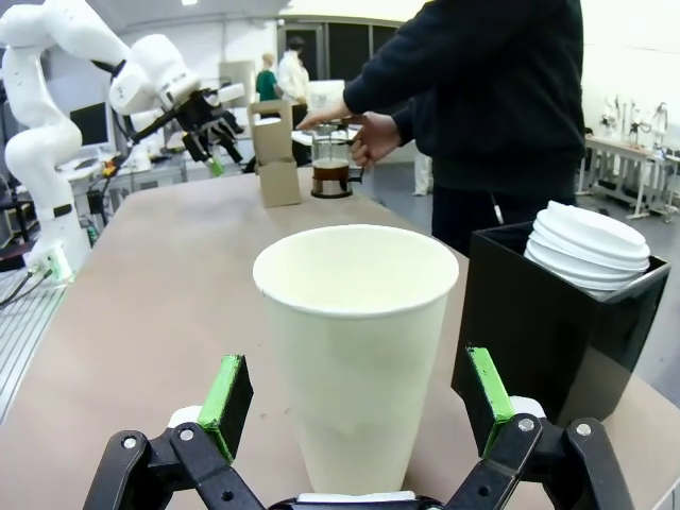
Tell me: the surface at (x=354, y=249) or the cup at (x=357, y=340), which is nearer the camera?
The cup at (x=357, y=340).
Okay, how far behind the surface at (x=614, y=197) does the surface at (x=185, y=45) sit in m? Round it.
1.3 m.
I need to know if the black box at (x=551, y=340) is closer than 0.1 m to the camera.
Nope.
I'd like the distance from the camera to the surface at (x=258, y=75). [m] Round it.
4.6 m.
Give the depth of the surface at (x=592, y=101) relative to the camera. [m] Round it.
4.9 m.
